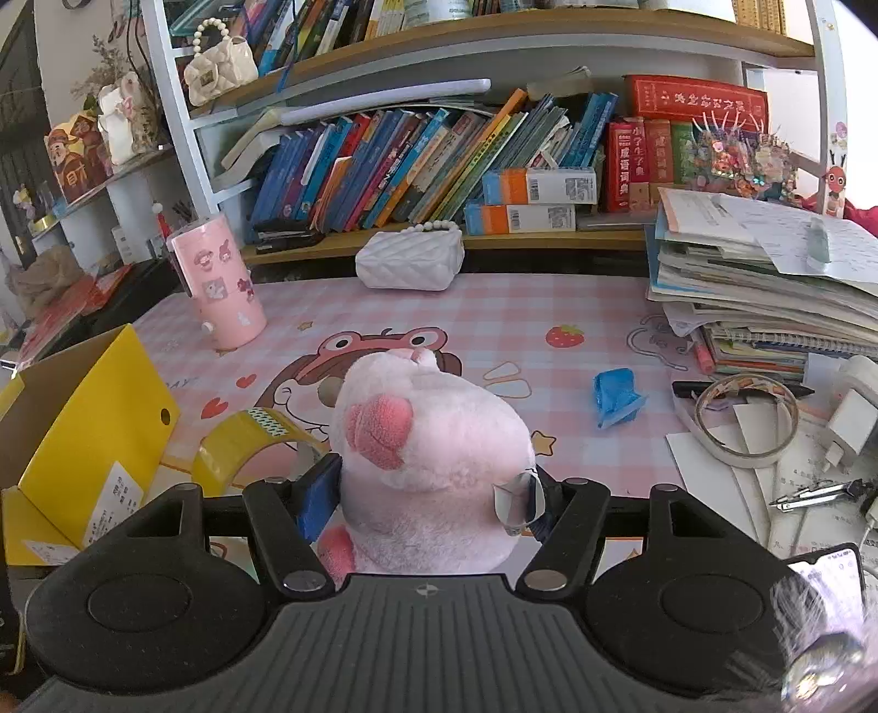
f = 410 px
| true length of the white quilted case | 0.130 m |
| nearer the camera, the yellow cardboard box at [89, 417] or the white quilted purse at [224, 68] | the yellow cardboard box |
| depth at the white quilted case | 0.457 m |
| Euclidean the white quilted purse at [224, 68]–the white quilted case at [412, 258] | 0.416 m |
